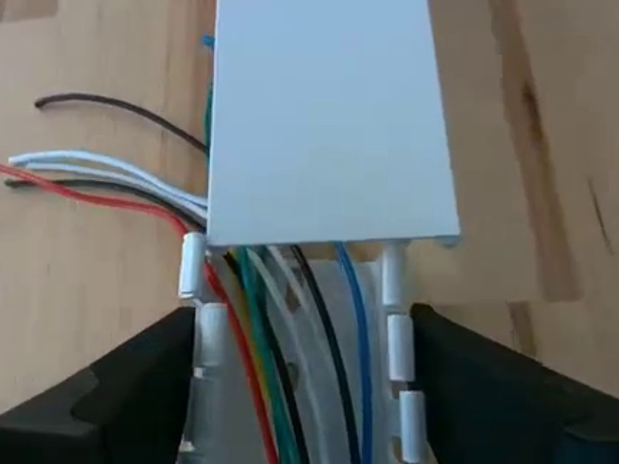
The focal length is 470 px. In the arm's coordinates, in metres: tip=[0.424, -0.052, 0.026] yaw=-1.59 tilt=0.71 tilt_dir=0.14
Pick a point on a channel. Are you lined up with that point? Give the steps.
Channel: pixel (200, 331)
Where the gripper would land if it went straight down: (299, 340)
Gap right in the image ≈ -0.020 m
Gap up in the image ≈ -0.002 m
Image right, in the arm's axes = (cos(yaw), sin(yaw)) = (cos(-1.59), sin(-1.59)) = (-0.019, -1.000)
Image up, in the arm's axes = (-sin(yaw), cos(yaw)) = (1.000, -0.019)
Move = gap right · image right + gap up · image up = -0.020 · (-0.019, -1.000) + (-0.002) · (1.000, -0.019) = (-0.002, 0.020) m
New position = tip + move = (0.424, -0.052) + (-0.002, 0.020) = (0.422, -0.032) m
Distance to move = √((-0.002)² + 0.020²) = 0.02010 m
Lined up (within 0.02 m)? 0.02010 ≥ 0.02, so no
